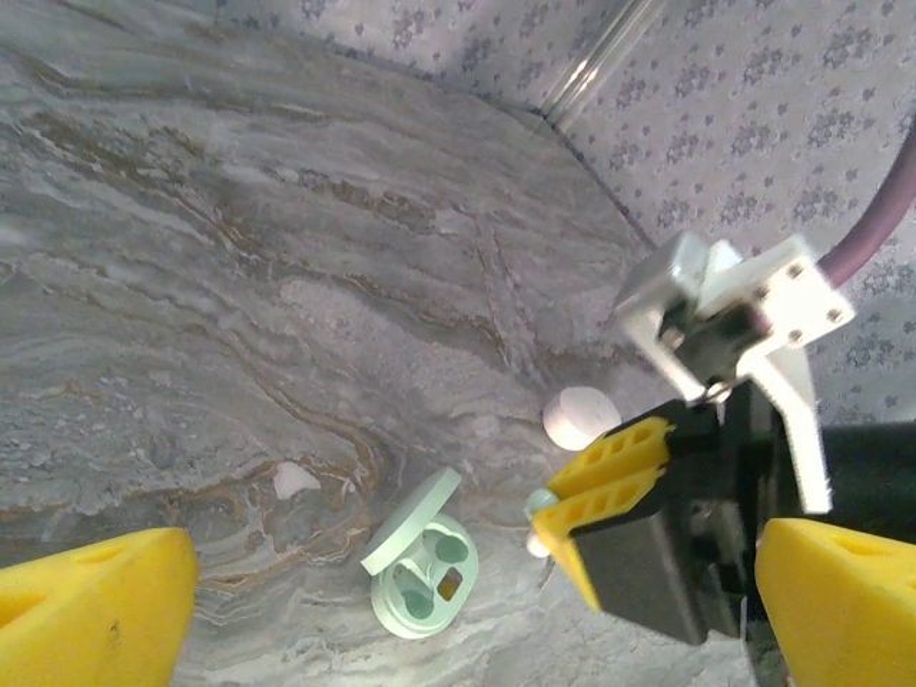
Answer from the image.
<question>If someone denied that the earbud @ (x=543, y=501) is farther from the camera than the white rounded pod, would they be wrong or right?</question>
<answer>right</answer>
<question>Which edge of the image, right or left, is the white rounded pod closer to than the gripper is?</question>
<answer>right</answer>
